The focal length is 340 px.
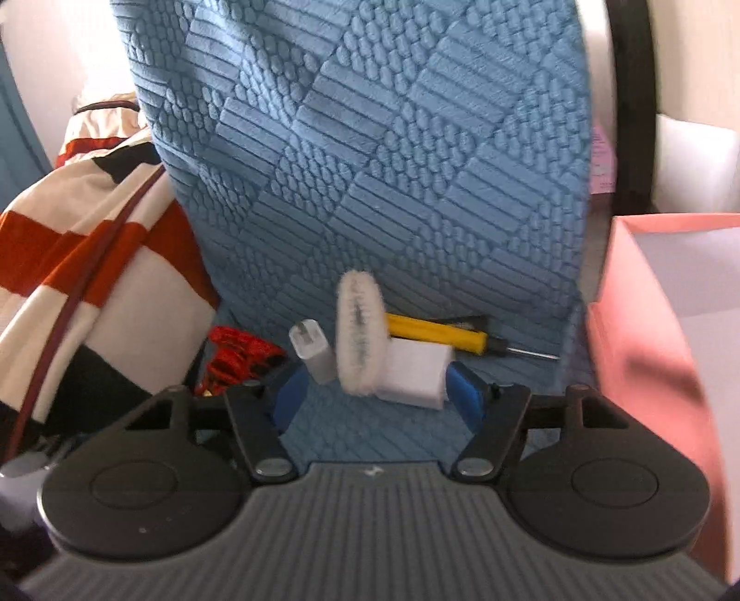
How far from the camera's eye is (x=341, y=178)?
26.4 centimetres

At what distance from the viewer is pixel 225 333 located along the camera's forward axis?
1.009ft

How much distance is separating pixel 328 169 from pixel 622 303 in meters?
0.248

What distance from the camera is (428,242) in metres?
0.288

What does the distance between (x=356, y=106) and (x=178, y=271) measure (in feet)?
0.793

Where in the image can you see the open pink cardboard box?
(648, 333)

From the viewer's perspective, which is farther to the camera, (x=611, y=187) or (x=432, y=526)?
(x=611, y=187)

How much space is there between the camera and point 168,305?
29.8 cm

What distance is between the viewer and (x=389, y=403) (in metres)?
0.292

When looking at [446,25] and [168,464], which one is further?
[446,25]

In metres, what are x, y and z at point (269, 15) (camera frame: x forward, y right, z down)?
(0.179, -0.078, -0.206)

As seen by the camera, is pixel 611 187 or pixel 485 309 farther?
pixel 485 309

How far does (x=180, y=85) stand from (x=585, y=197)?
1.171ft

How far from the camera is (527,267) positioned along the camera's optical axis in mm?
278

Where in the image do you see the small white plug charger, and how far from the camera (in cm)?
(312, 349), 30.3 cm

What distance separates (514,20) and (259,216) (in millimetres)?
269

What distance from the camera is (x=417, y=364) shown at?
28.2 centimetres

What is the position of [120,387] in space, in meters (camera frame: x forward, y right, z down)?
(0.239, -0.232, 0.083)

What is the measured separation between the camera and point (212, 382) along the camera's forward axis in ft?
0.941

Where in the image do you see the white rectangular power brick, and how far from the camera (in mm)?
(416, 372), 278 mm

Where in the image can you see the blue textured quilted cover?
(370,162)
